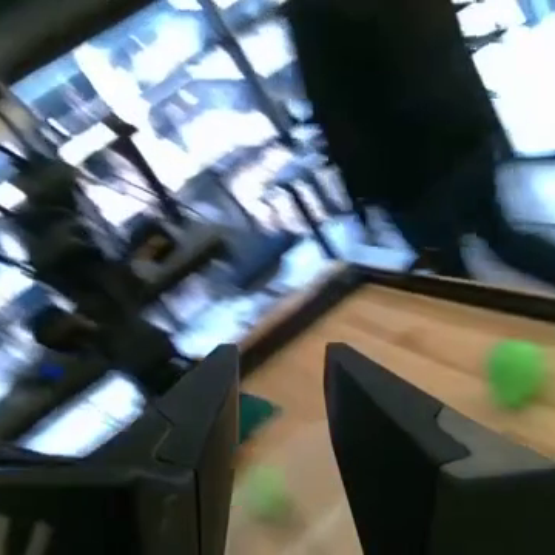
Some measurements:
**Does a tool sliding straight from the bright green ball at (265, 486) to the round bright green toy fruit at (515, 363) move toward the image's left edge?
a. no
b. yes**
a.

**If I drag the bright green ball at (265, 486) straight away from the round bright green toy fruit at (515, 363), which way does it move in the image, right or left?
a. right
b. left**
b.

